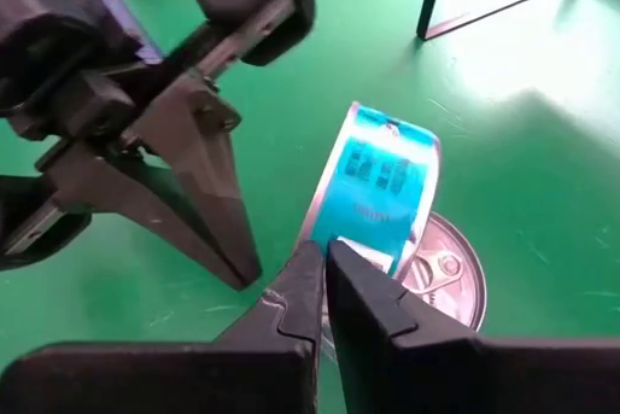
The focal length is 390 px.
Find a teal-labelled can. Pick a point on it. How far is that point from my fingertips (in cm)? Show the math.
Where the fingertips would meet: at (329, 261), depth ≈ 10.9 cm
Teal-labelled can: at (373, 198), depth ≈ 12.2 cm
Ahead = object depth - fingertip depth = 12.2 - 10.9 = 1.3 cm
Right of the fingertips ≈ 1.5 cm
Down from the fingertips ≈ -1.7 cm
Straight-line distance = sqrt(ahead^2 + right^2 + down^2) = sqrt(1.3^2 + 1.5^2 + (-1.7)^2) = 2.6 cm
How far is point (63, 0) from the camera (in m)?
0.115
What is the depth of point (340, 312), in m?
0.085
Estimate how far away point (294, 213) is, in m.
0.243
